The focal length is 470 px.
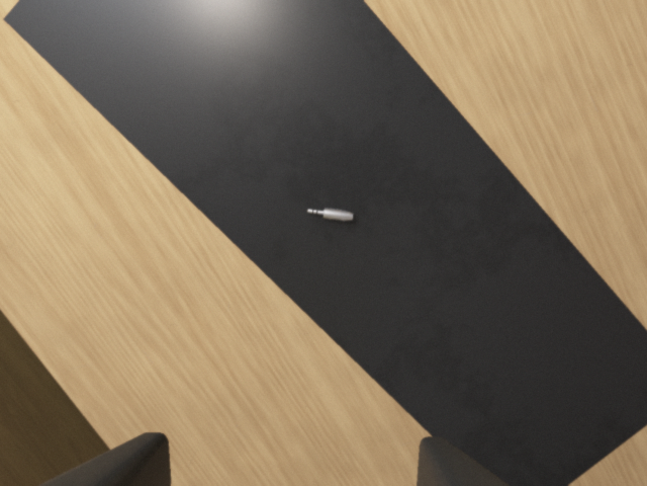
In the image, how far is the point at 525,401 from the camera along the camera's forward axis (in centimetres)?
44.2

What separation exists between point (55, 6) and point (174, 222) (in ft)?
0.62

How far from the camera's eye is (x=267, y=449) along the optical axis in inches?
18.26

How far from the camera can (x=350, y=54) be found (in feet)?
1.25

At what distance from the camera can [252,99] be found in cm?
39.3

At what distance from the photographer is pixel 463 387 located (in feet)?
1.45

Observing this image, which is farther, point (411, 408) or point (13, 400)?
point (13, 400)

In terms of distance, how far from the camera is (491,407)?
44.5 centimetres

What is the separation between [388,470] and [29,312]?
36.6 centimetres

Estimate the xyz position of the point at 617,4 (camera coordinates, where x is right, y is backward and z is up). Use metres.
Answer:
(0.234, -0.365, 0.190)

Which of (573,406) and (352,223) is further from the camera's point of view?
(573,406)

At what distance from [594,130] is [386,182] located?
0.590 feet

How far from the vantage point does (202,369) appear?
448 millimetres

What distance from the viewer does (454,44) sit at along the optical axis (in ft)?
1.24

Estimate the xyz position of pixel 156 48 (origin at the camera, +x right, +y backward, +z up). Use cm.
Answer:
(-13.3, -38.8, 15.6)

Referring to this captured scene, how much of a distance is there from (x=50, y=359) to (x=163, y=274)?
13.7cm
